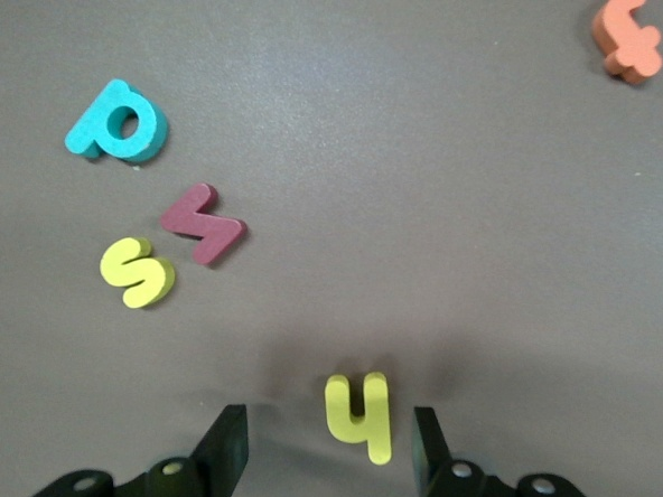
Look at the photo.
Ranked by vertical place in the image, with rank 1 nearest the top edge, which of the teal letter at (114, 121) or the dark red letter at (203, 223) has the higher-numbered rank?
a: the dark red letter
b: the teal letter
a
Which side edge of the image, left or right, would the dark red letter at (203, 223) reach if pushed sideways along the longest route out?
a: left
b: right
b
If a vertical line through the gripper splits the frame and I delete the piece holding the dark red letter at (203, 223), is it the right or left piece that gets deleted?
a: right
b: left
b
